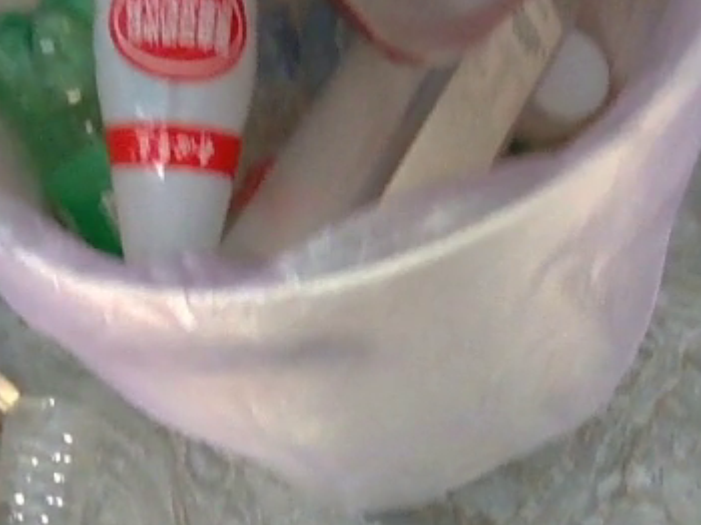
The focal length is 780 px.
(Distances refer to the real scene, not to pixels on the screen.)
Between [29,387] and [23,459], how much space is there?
0.06 m

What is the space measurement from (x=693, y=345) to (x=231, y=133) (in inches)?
12.55

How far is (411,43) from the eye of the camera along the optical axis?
226 mm

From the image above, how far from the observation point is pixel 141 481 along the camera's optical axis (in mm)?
473

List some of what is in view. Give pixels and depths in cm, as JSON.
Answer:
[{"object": "bin", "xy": [455, 367], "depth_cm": 21.3}, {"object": "white bottle", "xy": [177, 65], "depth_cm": 24.5}, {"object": "green bottle", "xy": [65, 113], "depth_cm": 28.4}]

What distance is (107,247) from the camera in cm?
31.1

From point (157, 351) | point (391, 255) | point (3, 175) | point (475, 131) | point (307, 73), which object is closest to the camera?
point (391, 255)

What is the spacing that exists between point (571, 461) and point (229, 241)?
26.4 cm

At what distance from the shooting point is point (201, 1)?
244 millimetres

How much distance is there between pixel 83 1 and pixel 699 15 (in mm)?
200

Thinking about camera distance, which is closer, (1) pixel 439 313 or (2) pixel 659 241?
(1) pixel 439 313

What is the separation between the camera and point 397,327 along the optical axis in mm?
192

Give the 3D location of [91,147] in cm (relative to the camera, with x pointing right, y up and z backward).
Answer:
(-9.8, 4.4, -29.3)

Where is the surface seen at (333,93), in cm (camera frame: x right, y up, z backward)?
(-0.7, 5.9, -28.2)

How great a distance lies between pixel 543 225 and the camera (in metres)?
0.18

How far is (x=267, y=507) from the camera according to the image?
0.45 m

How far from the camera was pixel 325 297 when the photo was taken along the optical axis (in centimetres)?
17.7

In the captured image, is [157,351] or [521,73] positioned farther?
[521,73]
